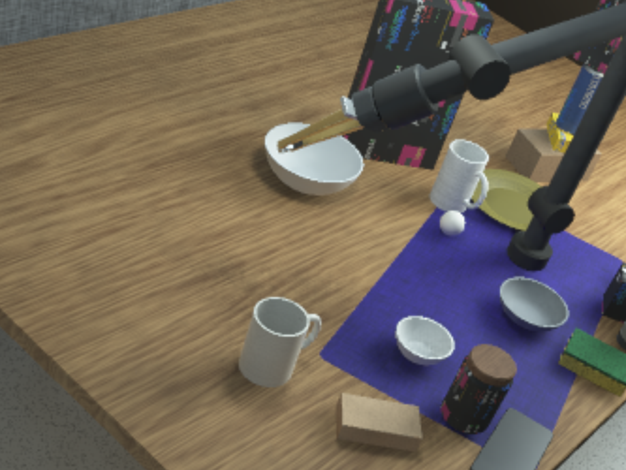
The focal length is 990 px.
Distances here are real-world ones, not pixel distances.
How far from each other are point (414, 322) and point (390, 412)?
0.659 ft

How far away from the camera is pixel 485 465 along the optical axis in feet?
4.21

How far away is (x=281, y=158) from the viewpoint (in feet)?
5.67

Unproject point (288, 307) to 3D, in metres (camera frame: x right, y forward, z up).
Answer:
(-0.032, 1.314, -0.096)

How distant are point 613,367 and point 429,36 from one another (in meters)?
0.63

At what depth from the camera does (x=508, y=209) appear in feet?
5.96

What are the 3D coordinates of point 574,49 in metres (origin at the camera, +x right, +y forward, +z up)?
(0.347, 1.326, 0.244)

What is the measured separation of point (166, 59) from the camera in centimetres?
192.0

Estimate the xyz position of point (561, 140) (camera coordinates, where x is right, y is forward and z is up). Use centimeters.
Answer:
(47.4, 189.6, 18.0)

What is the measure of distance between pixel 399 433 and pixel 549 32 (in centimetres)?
55.3

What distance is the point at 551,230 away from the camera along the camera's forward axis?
163.7 cm

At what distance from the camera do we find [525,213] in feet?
5.98

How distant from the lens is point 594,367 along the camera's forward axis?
147.7 cm

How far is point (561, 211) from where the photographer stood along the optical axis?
1614 mm

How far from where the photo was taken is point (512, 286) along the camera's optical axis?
1.60m
